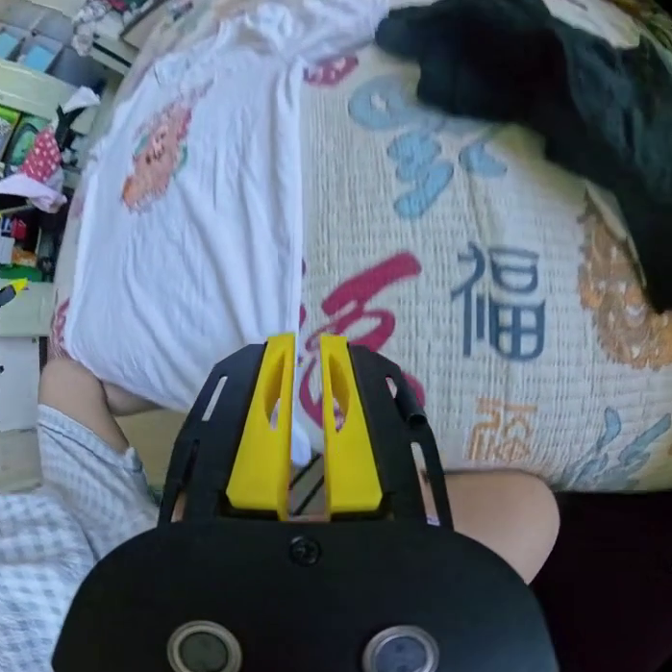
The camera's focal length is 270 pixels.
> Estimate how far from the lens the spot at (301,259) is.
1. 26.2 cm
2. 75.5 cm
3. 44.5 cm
1. 26.2 cm
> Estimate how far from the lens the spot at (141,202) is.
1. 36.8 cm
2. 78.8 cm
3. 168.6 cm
1. 36.8 cm
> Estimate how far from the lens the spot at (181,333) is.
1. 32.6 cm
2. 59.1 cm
1. 32.6 cm
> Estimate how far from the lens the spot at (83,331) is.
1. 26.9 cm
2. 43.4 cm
2. 43.4 cm
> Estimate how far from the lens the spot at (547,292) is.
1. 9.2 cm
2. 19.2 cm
2. 19.2 cm
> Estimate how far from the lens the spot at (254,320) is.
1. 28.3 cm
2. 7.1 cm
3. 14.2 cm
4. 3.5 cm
1. 28.3 cm
